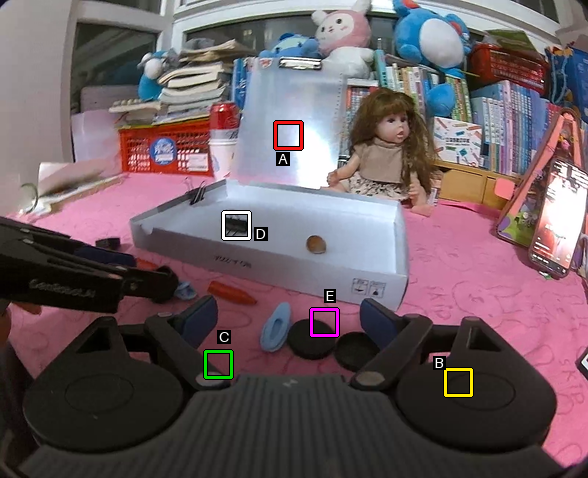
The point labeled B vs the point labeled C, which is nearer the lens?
the point labeled B
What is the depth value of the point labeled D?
34.0 cm
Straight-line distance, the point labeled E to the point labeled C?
8.7 cm
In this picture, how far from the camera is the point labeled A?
56.2 cm
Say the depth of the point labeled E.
20.5 cm
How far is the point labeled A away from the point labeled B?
57.1 cm
